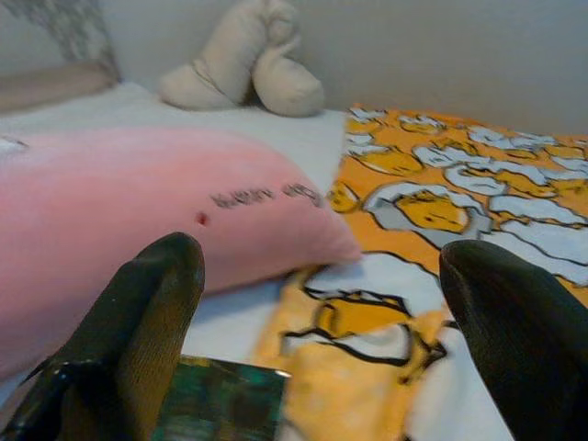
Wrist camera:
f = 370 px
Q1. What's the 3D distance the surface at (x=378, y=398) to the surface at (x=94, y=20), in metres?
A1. Approximately 1.31 metres.

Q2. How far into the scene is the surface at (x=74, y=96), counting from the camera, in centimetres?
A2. Approximately 103 centimetres.

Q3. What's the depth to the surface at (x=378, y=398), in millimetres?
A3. Approximately 236 millimetres.

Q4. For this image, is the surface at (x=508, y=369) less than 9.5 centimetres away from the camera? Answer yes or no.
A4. Yes.

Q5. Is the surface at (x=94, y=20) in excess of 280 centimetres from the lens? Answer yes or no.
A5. No.

